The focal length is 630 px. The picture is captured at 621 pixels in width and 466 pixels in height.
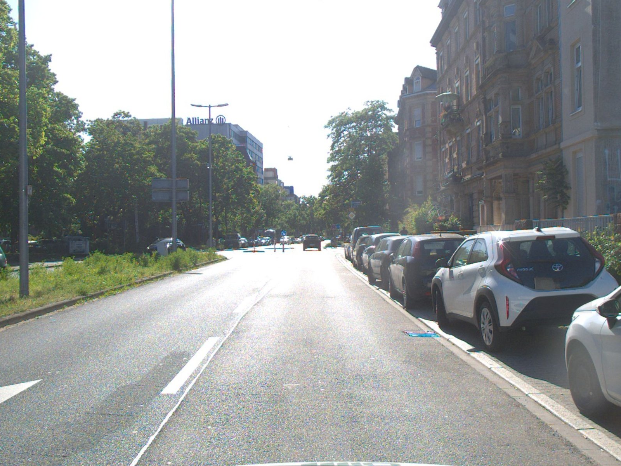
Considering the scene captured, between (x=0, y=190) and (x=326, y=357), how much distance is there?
39565 millimetres

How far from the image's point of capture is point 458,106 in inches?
1683

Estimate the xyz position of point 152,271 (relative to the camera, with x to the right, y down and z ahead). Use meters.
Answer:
(-5.61, 1.29, 22.37)

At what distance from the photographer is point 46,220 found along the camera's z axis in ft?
147

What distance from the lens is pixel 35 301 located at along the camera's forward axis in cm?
1254

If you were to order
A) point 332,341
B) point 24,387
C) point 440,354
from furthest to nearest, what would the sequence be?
point 332,341
point 440,354
point 24,387

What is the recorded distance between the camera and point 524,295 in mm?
7824

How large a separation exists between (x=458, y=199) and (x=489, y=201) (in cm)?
1221

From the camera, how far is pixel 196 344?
8.82 metres

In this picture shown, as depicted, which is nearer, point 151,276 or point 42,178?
point 151,276

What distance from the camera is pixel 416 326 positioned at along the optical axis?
10978mm

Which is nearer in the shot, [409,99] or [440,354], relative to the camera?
[440,354]

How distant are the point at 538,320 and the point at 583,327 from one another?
2.46 metres

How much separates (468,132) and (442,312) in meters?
30.9

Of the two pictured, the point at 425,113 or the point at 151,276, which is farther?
the point at 425,113

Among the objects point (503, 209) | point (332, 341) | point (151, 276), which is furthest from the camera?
point (503, 209)

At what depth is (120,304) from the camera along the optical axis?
45.0 feet

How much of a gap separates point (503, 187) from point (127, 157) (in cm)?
4076

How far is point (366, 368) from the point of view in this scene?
287 inches

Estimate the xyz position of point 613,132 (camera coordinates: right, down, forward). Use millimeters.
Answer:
(9977, -3145, 20522)

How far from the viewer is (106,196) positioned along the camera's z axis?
57.1m

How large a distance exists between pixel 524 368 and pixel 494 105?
23.9m

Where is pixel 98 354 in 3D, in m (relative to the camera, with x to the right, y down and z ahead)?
(-2.71, 1.48, 8.06)
